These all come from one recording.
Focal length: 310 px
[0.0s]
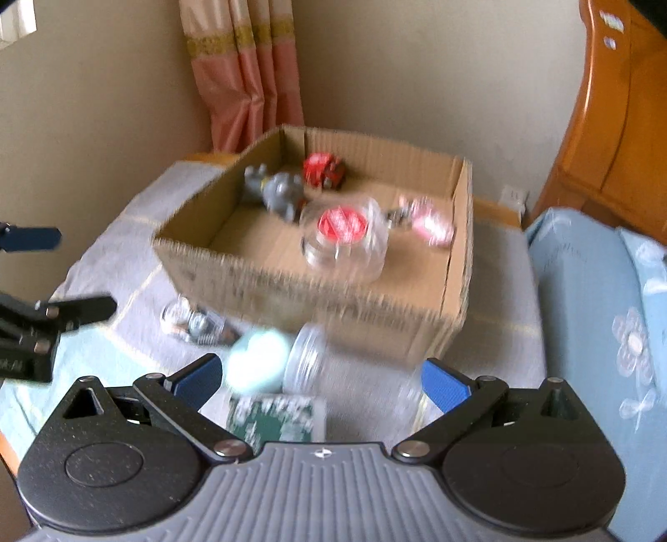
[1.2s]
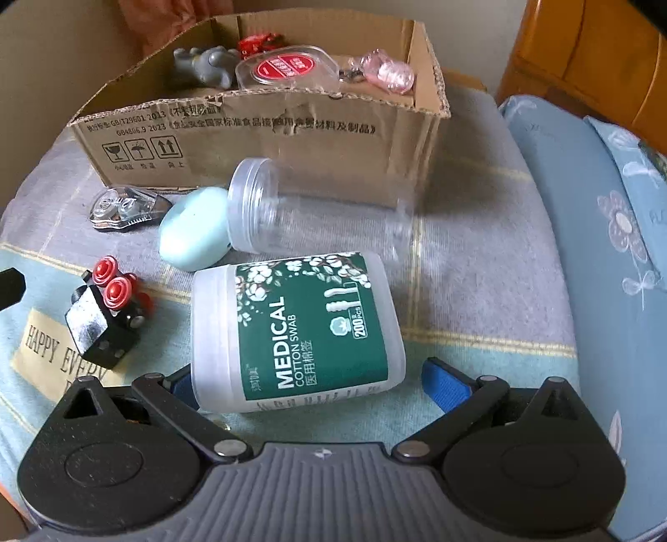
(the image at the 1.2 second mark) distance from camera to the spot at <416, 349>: 157 mm
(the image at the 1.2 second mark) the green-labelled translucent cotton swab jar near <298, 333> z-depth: 116 mm
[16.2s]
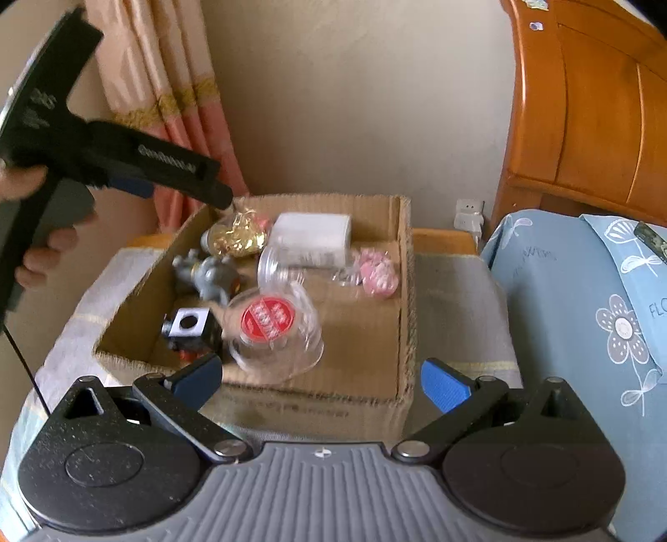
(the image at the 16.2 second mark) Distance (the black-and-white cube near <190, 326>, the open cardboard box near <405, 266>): 188 mm
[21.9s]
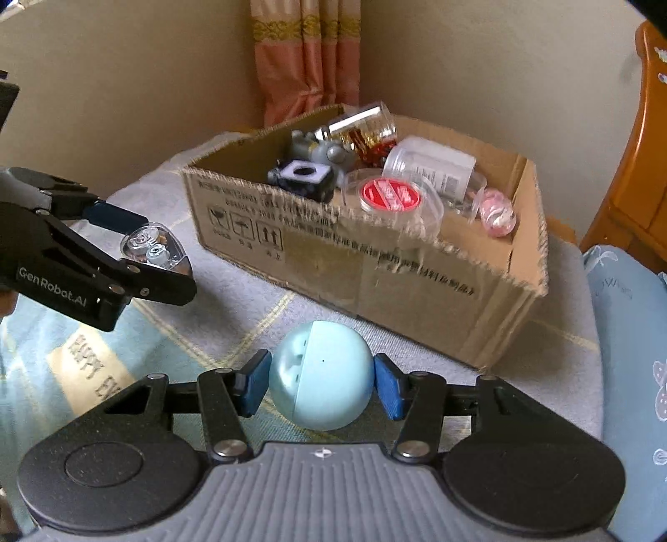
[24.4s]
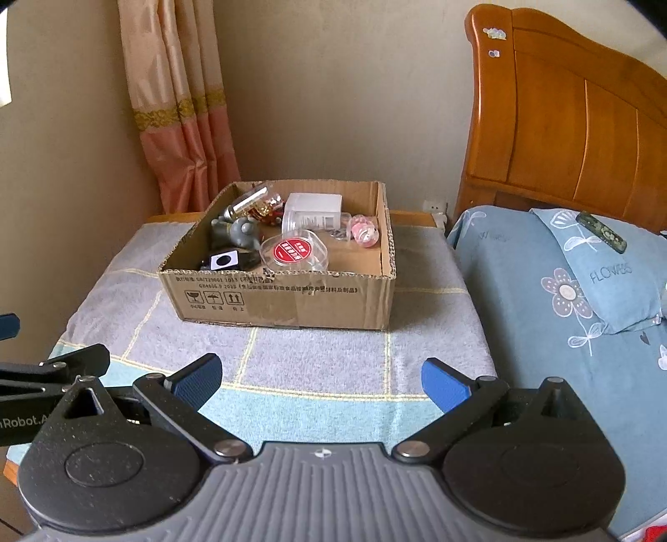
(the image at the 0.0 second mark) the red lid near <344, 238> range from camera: 259 mm
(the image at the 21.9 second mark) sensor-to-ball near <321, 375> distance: 125 mm
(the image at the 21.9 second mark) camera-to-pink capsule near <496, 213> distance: 244 mm
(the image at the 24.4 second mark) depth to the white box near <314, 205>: 454 mm
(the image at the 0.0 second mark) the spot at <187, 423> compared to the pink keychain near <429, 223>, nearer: the spot at <187, 423>
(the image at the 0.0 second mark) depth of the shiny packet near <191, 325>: 263 mm
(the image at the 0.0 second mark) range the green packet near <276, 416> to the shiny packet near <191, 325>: 128 mm
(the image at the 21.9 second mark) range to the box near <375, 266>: 168 mm
